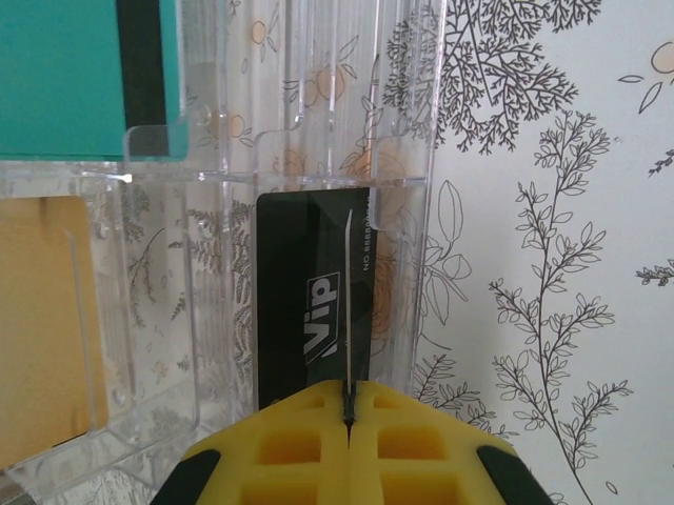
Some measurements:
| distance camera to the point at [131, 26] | 11.4 cm |
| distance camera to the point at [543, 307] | 12.8 cm |
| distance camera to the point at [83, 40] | 10.7 cm |
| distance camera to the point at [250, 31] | 16.9 cm |
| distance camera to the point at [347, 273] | 14.2 cm |
